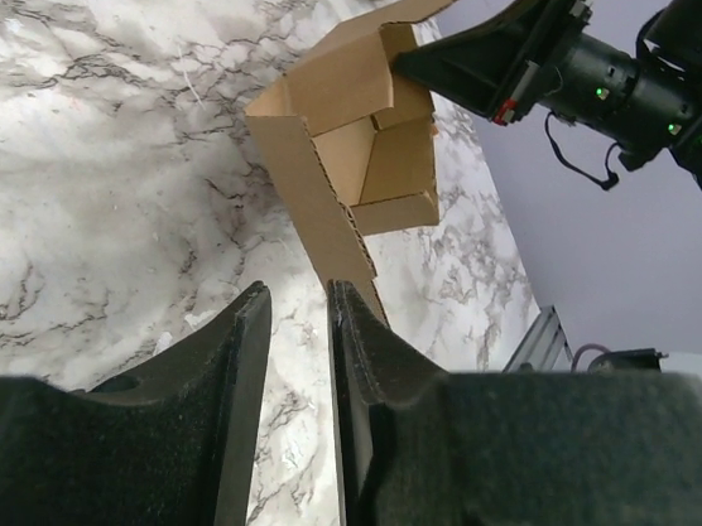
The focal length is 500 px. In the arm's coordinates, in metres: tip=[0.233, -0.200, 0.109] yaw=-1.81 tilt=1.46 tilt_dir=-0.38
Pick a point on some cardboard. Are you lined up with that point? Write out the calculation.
Cardboard: pixel (366, 134)
Where the gripper would land if it went straight down: (117, 352)
Offset right in the image ≈ 0.143 m
Offset up in the image ≈ 0.189 m
Image right, in the arm's axes = (cos(yaw), sin(yaw)) = (cos(-1.81), sin(-1.81)) = (-0.237, -0.972)
Image up, in the arm's axes = (-sin(yaw), cos(yaw)) = (0.972, -0.237)
Move = offset right × image right + offset up × image up = 0.143 × (-0.237, -0.972) + 0.189 × (0.972, -0.237) = (0.150, -0.184) m
Goal = tip + move = (0.233, -0.200) + (0.150, -0.184) = (0.383, -0.384) m
Distance to move = √(0.150² + (-0.184)²) = 0.237 m
Lined up (within 0.02 m)? 0.237 ≥ 0.02, so no
